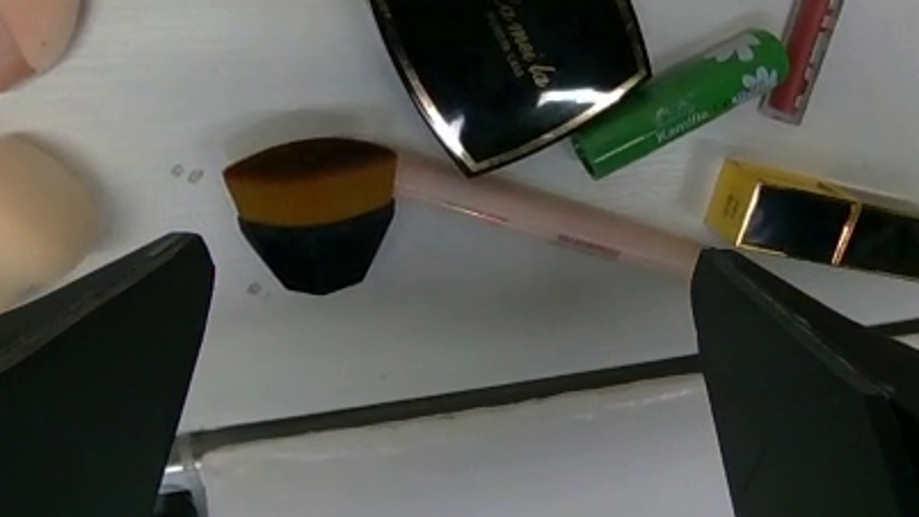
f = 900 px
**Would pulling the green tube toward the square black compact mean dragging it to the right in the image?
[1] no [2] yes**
[1] no

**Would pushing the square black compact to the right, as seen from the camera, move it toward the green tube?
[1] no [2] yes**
[2] yes

